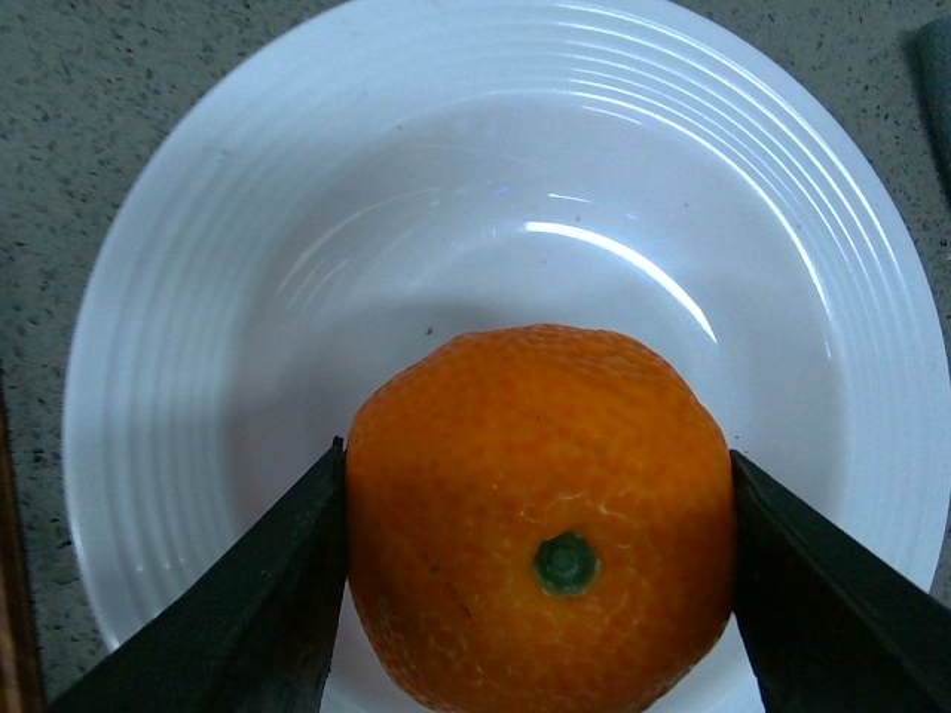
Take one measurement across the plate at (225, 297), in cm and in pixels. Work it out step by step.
Real size ≈ 20.9 cm
Edge pixels: (74, 335), (925, 275)
Size in the image = √((925 − 74)² + (335 − 275)²) = 853 px
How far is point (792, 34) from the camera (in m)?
0.210
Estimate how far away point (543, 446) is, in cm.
8.0
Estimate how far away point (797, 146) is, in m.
0.161
